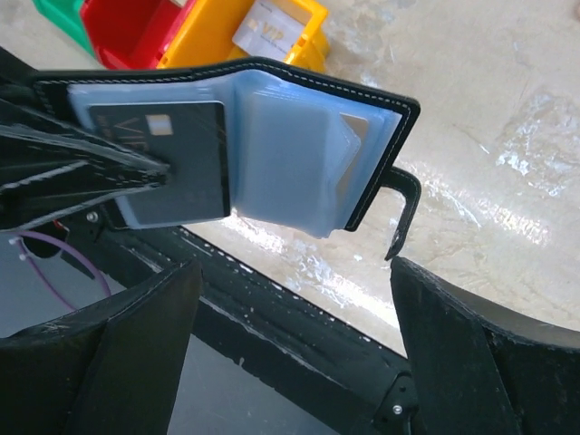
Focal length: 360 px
- Looking down from my wrist, is the dark card off to my left?
- yes
- What forward advance puts the fingertips level with the dark card, in inches?
- 1.9in
